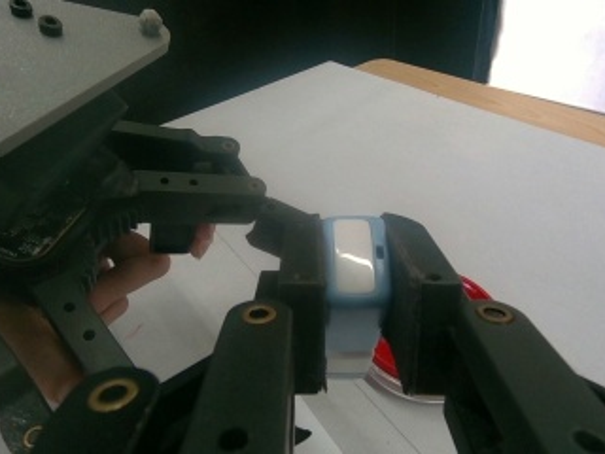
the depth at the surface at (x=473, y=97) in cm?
48.4
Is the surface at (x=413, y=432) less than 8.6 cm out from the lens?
Nope.
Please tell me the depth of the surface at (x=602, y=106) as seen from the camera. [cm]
142.1
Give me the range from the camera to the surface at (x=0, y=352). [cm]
10.5
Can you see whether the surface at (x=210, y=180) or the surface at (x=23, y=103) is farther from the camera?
surface at (x=210, y=180)
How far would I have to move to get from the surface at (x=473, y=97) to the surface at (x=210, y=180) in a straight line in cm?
43.2
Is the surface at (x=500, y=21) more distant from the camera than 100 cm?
Yep.
